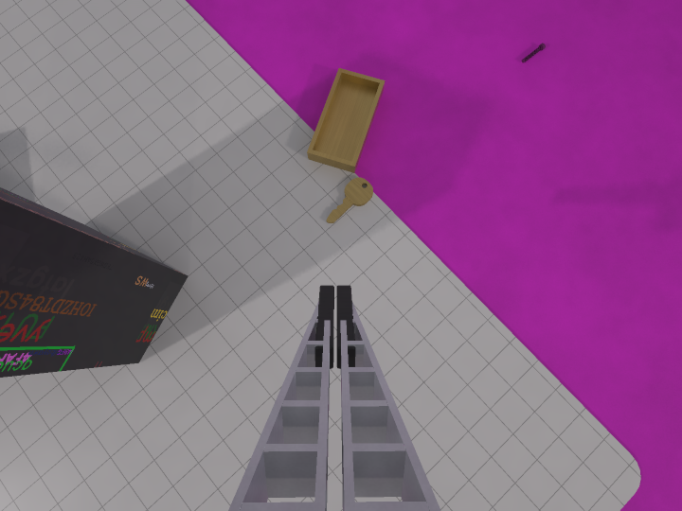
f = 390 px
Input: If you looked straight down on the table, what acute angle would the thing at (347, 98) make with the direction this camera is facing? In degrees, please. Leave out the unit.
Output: 23
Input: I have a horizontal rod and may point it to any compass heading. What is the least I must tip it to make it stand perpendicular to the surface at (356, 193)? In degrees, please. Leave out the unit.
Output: 90
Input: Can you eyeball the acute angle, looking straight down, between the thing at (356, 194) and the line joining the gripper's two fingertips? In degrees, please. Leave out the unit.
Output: 45
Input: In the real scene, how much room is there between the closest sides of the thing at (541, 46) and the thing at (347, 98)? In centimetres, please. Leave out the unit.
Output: 11.1
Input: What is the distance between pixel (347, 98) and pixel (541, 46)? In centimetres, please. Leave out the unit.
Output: 15.8
